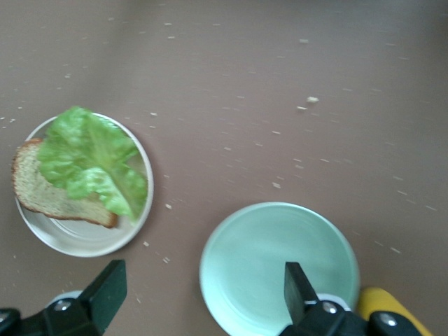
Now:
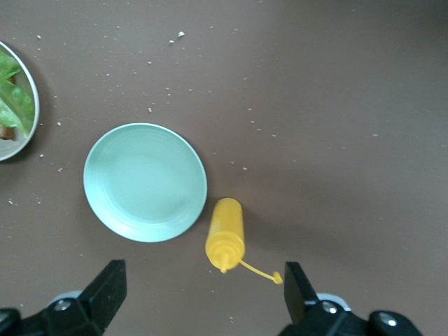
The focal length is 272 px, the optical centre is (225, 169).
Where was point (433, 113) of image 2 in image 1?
out of view
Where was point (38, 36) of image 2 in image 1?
[153, 114]
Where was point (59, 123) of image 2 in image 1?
[168, 206]
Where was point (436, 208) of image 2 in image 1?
out of view
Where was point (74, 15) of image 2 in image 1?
[192, 88]
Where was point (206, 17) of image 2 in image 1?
[340, 80]
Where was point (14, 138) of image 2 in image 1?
[117, 226]
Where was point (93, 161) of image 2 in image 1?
[213, 251]
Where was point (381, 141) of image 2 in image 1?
out of view
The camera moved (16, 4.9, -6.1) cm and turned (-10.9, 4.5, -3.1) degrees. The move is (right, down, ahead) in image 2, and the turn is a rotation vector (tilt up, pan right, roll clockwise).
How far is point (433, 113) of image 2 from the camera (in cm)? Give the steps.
Match in image 1: out of view, so can't triangulate
Depth by eye: about 42.1 cm
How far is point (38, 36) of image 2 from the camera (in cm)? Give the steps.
Match in image 1: (153, 114)
Lens distortion: small
With the camera's turn undone = (153, 114) rotated by (10.9, -4.5, 3.1) degrees = (129, 50)
Shift in x = 129 - 38 = 91 px
Pixels from centre = 129 - 225 = -96 px
Depth = (focal length * move right - pixels from centre * move ahead) / shift = (272 * 16 - (-96) * (-6.1)) / 91 = (4352 - 585.6) / 91 = 3766.4 / 91 = 41.4 cm
